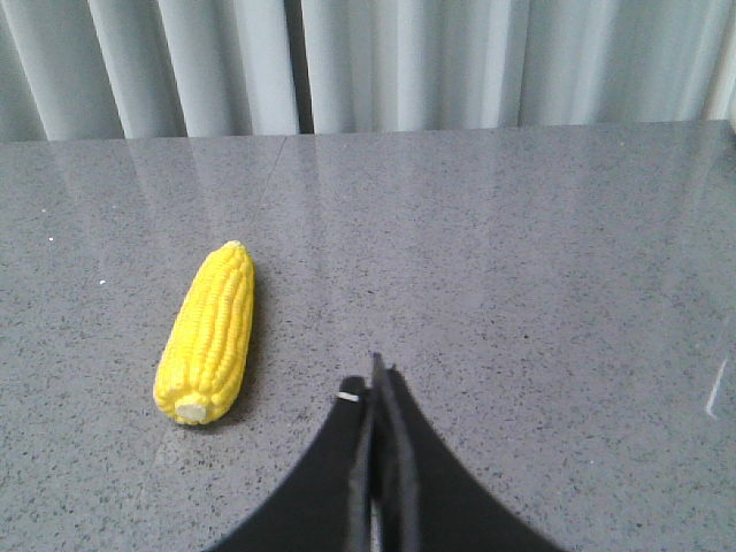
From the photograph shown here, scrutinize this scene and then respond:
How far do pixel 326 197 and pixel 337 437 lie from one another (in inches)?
20.73

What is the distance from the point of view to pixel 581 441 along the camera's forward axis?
0.33 meters

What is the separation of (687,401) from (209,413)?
0.952ft

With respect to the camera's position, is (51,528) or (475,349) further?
(475,349)

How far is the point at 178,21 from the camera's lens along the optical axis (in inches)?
27.36

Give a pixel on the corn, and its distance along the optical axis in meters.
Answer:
(209,335), 0.353 meters

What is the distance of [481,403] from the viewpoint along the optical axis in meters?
0.36

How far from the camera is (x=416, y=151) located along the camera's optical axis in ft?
2.29

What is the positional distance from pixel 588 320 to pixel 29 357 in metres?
0.40

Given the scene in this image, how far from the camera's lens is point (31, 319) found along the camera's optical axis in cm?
44.5

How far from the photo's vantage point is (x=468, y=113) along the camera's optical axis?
760mm

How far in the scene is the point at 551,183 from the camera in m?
0.61

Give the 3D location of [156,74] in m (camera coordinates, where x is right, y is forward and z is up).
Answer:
(-0.274, 0.752, 0.249)

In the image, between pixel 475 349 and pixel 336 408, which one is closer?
pixel 336 408

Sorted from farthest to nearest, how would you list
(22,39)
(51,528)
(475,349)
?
(22,39) → (475,349) → (51,528)

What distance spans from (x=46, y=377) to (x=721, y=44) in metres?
0.81

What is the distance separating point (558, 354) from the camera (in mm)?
390

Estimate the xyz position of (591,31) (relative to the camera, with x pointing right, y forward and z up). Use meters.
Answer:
(0.279, 0.702, 0.284)
